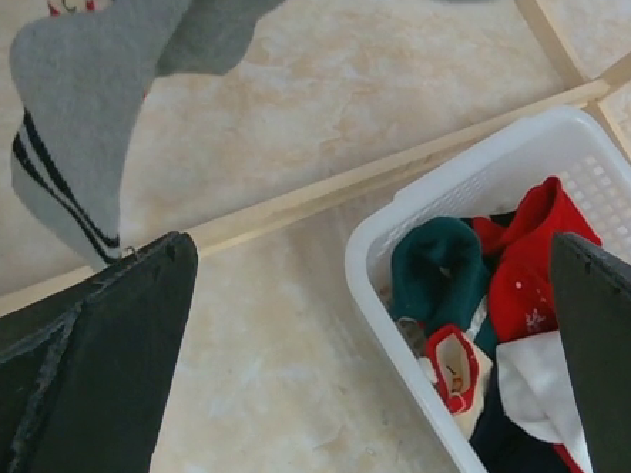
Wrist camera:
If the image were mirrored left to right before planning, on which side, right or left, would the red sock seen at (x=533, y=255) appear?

left

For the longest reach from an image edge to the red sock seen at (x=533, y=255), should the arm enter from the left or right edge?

left

